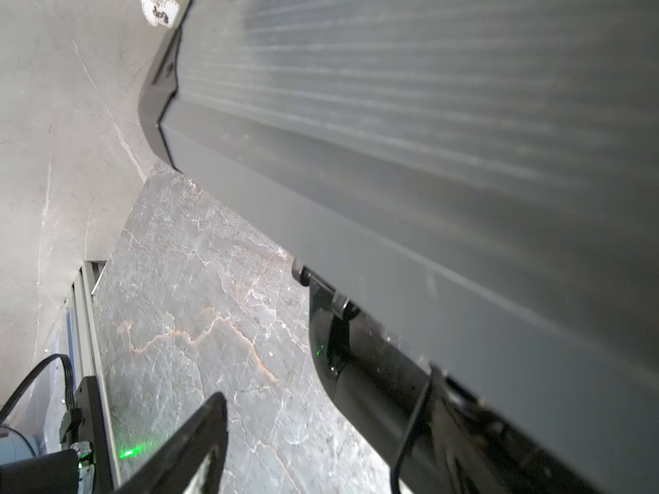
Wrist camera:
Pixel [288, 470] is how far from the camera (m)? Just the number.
0.151
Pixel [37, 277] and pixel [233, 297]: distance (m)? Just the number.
0.444
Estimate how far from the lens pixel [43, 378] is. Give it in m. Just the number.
0.425
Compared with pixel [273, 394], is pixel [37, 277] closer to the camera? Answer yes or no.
No.
